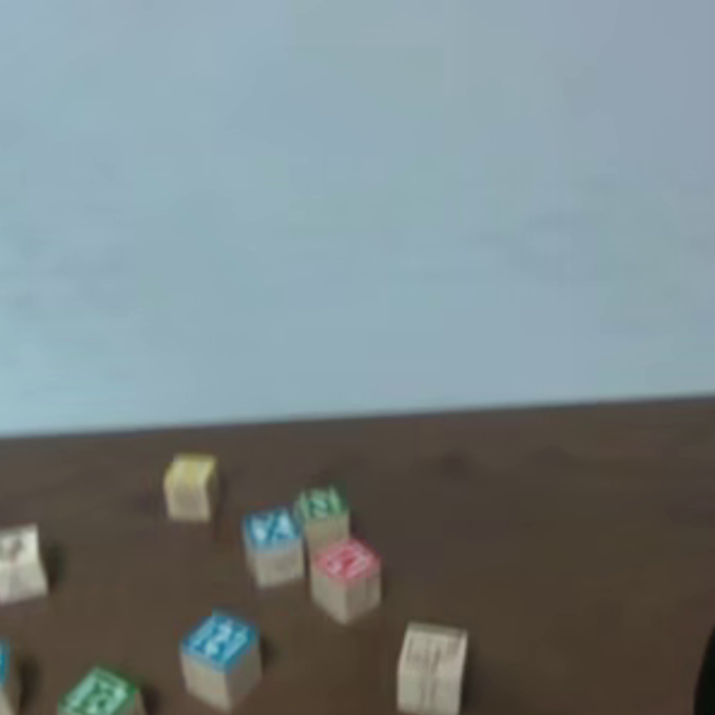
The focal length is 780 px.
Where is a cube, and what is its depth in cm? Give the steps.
Pixel: (429, 670)
Opposite edges: (426, 714), (435, 625)
Size in the image = √((435 - 426)² + (714 - 625)²) = 89 px
True size ≈ 4.3 cm
Depth = focal length × true size / size in the image = 780 × 4.3 / 89 = 37.7 cm
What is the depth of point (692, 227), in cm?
57.5
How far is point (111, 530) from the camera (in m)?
0.539
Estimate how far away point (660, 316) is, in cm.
61.0
